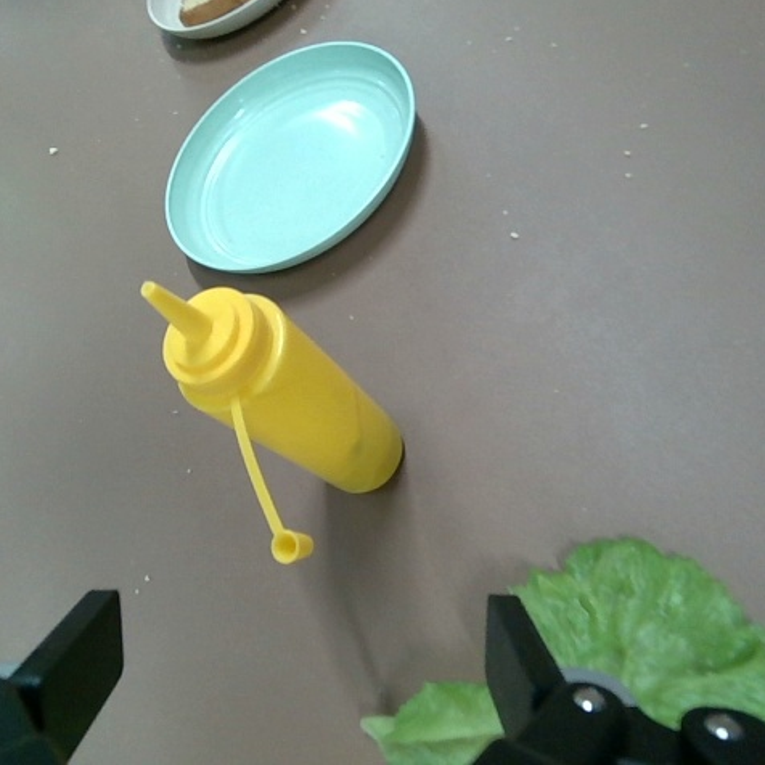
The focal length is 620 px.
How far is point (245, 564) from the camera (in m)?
0.346
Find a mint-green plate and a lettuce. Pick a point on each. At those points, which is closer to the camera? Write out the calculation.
Mint-green plate: at (294, 155), depth ≈ 45.9 cm
Lettuce: at (634, 613), depth ≈ 25.4 cm
Comparison: 25.4 < 45.9
Answer: lettuce
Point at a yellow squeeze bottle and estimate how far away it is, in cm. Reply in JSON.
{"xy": [238, 355], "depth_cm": 21.2}
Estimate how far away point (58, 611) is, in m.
0.388
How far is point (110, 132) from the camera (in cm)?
59.4
